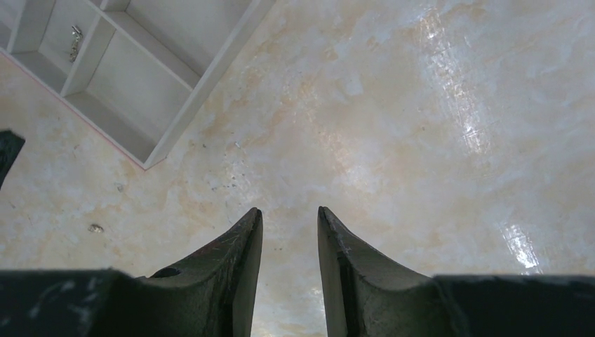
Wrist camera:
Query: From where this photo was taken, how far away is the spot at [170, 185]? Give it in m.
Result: approximately 0.286 m
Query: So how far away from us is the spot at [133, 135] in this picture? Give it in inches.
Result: approximately 10.3 in
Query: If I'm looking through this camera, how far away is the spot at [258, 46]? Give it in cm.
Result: approximately 21.9 cm
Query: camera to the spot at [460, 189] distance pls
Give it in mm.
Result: approximately 232 mm
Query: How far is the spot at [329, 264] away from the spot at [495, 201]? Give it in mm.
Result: approximately 192 mm
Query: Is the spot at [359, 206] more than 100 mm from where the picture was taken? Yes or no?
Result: yes
